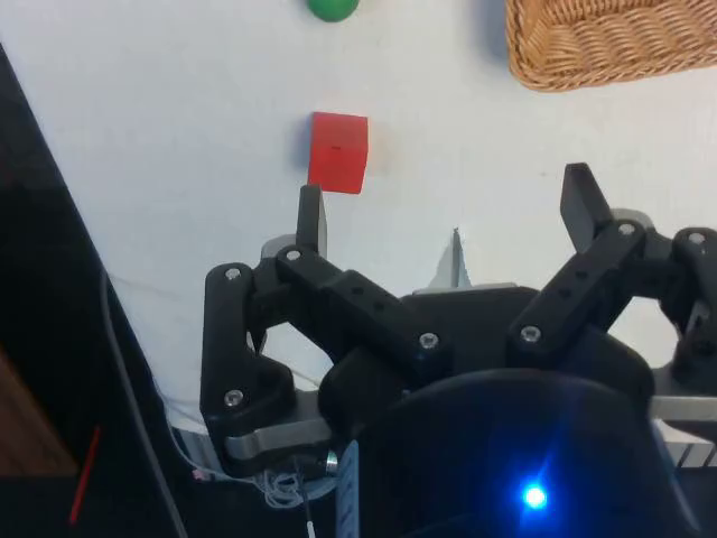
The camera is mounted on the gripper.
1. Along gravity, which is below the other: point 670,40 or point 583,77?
point 670,40
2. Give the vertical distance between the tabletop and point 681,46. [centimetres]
5.2 cm
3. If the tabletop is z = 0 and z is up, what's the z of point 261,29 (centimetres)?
0.0 cm
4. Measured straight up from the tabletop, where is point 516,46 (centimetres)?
6.4 cm
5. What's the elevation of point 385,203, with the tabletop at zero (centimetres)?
0.0 cm
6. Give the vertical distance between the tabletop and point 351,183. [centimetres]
5.1 cm
